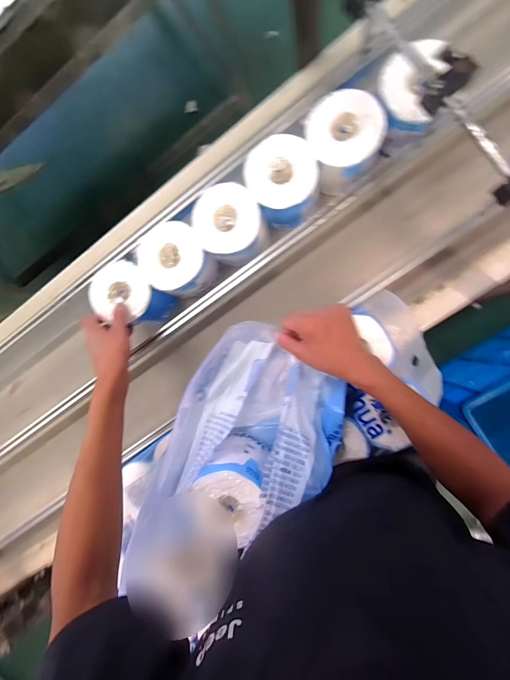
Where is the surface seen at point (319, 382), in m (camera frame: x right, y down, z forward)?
(0.092, 0.061, 0.455)

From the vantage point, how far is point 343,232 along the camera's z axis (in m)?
0.576

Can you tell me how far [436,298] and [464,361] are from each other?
1030 millimetres

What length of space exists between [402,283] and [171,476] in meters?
0.493

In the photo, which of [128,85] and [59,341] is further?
[128,85]

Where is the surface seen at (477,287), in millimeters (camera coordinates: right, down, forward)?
(383, -91, 544)

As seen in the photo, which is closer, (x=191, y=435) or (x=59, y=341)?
(x=191, y=435)

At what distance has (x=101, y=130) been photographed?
6.541 feet

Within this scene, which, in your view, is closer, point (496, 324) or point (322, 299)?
point (322, 299)

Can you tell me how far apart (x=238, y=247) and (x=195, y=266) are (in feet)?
0.260

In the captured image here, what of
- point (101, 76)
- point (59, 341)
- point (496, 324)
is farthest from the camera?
point (101, 76)

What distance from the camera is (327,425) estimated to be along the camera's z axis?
451 mm

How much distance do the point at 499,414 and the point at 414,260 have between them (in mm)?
1423

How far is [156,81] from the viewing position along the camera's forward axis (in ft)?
6.083

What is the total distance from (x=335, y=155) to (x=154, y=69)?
196.2 centimetres

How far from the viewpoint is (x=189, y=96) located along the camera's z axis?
6.494 feet

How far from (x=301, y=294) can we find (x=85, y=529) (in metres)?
0.506

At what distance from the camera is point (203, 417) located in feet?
1.572

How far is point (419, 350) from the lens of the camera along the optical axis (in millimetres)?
536

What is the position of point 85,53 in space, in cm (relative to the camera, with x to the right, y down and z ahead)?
(-50.3, -84.8, 93.4)

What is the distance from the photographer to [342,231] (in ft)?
1.892

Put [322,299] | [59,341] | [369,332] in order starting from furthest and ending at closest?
[59,341] → [322,299] → [369,332]

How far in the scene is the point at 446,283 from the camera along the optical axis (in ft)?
1.818
